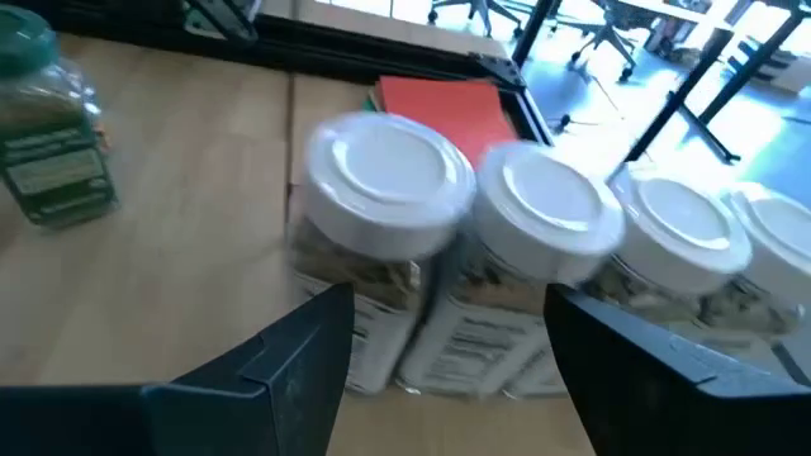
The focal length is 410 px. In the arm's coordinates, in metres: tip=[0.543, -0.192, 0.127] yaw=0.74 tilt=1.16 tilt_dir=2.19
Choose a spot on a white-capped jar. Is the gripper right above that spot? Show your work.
White-capped jar: at (545, 226)
Where the gripper would land: (384, 416)
Gap right in the picture: about 0.019 m
Gap up in the picture: about 0.011 m
Picture right, in the arm's axes = (cos(yaw), sin(yaw)) = (cos(0.74), sin(0.74)) = (0.738, 0.674)
Picture up, in the arm's axes = (-sin(yaw), cos(yaw)) = (-0.674, 0.738)
Move = gap right * picture right + gap up * picture up = 0.019 * (0.738, 0.674) + 0.011 * (-0.674, 0.738) = (0.007, 0.021) m
New position = tip + move = (0.543, -0.192) + (0.007, 0.021) = (0.550, -0.171) m
Length of the move = sqrt(0.007^2 + 0.021^2) = 0.022 m
Lined up (within 0.02 m)? 0.022 >= 0.02, so no
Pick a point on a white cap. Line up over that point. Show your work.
White cap: at (389, 183)
Where the gripper would land: (384, 416)
Gap right in the picture: about -0.023 m
Gap up in the picture: about 0.015 m
Picture right, in the arm's axes = (cos(yaw), sin(yaw)) = (cos(0.74), sin(0.74)) = (0.738, 0.674)
Picture up, in the arm's axes = (-sin(yaw), cos(yaw)) = (-0.674, 0.738)
Move = gap right * picture right + gap up * picture up = -0.023 * (0.738, 0.674) + 0.015 * (-0.674, 0.738) = (-0.027, -0.004) m
New position = tip + move = (0.543, -0.192) + (-0.027, -0.004) = (0.516, -0.196) m
Length of the move = sqrt((-0.027)^2 + (-0.004)^2) = 0.027 m
Lined up to begin with (within 0.02 m)? 0.027 >= 0.02, so no
